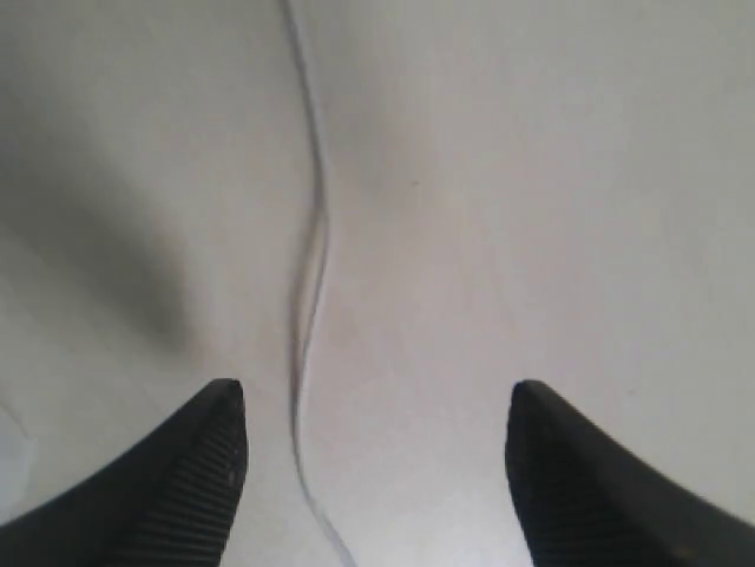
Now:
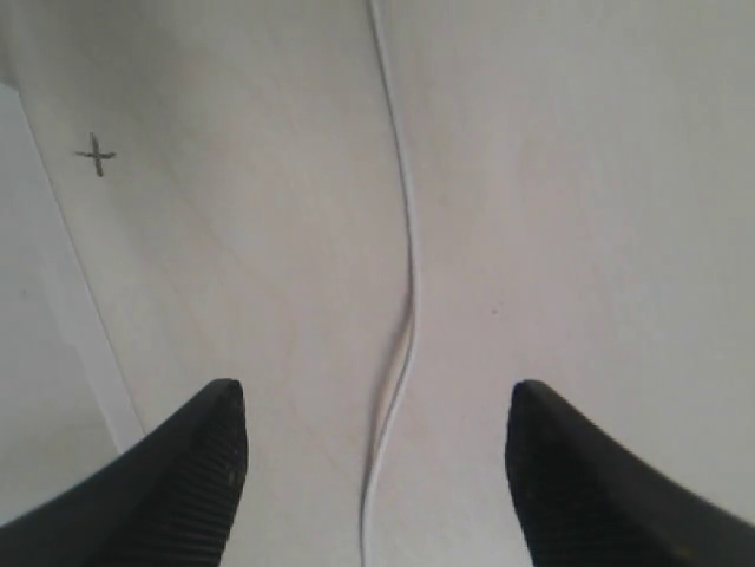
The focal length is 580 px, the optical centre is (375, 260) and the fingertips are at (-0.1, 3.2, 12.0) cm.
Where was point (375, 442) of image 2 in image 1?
[299, 354]
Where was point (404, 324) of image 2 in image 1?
[315, 220]
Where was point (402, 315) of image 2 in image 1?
[312, 211]
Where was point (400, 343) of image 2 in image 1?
[313, 241]
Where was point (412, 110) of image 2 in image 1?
out of view
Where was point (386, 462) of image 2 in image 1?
[312, 374]
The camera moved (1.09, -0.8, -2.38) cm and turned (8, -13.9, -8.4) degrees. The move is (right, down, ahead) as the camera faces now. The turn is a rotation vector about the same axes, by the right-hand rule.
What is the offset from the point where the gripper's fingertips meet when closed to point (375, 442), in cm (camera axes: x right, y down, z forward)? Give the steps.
In image 1: (299, 354)
Lens distortion: small
Corrected for the turn = (299, 354) rotated by (-8, 13.9, 8.4) degrees = (421, 437)
Parallax in x = 421 - 375 = 46 px
Pixels from centre = 421 - 375 = 46 px
Depth = (focal length × move right - pixels from centre × move ahead) / parallax = (580 × 1.09 - 46 × (-2.38)) / 46 = (632.2 - (-109.48)) / 46 = 741.68 / 46 = 16.1 cm
Right of the camera = (x - centre x) × depth / focal length = (375 - 375) × 16.1 / 580 = 0.0 cm
Down from the camera = (y - centre y) × depth / focal length = (442 - 260) × 16.1 / 580 = 5.1 cm
From the fingertips = (right, down, depth) - fingertips = (0.0, 5.1, 16.1) - (-0.1, 3.2, 12.0) = (0.1, 1.9, 4.1) cm
Is that point where the fingertips would close? no
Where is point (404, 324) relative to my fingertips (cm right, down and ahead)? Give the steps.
In image 1: (315, 220)
Lens distortion: small
Corrected for the turn = (315, 220) rotated by (-8, 13.9, 8.4) degrees = (457, 303)
Parallax in x = 457 - 404 = 53 px
Pixels from centre = 457 - 375 = 82 px
Depth = (focal length × move right - pixels from centre × move ahead) / parallax = (580 × 1.09 - 82 × (-2.38)) / 53 = (632.2 - (-195.16)) / 53 = 827.36 / 53 = 15.6 cm
Right of the camera = (x - centre x) × depth / focal length = (404 - 375) × 15.6 / 580 = 0.8 cm
Down from the camera = (y - centre y) × depth / focal length = (324 - 260) × 15.6 / 580 = 1.7 cm
From the fingertips = (right, down, depth) - fingertips = (0.8, 1.7, 15.6) - (-0.1, 3.2, 12.0) = (0.9, -1.5, 3.6) cm
Is that point where the fingertips would close? no
